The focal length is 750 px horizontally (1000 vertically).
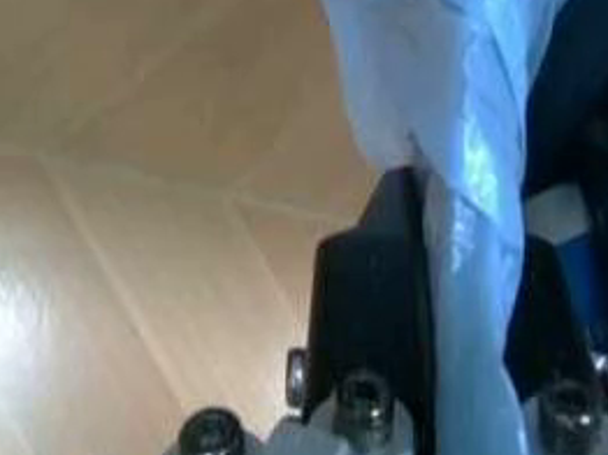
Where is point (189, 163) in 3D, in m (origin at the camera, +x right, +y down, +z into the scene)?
(-0.126, -0.054, 0.874)

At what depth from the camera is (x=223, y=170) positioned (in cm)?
88.1

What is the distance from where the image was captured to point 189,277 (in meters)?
0.855

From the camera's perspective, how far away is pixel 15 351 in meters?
0.807

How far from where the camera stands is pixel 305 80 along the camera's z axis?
0.917m

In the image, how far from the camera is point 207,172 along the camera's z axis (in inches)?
34.55

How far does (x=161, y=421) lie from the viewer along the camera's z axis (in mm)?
823

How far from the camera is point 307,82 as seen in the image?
3.007 ft

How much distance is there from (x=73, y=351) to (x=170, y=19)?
30.1 cm

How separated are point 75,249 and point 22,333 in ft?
0.272

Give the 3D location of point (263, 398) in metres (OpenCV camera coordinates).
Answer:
(-0.041, 0.141, 0.849)

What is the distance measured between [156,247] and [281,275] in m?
0.141

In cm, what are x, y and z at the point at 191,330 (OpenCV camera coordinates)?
(-11.9, 8.4, 84.6)

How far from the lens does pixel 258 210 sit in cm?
88.3

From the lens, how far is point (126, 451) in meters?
0.812
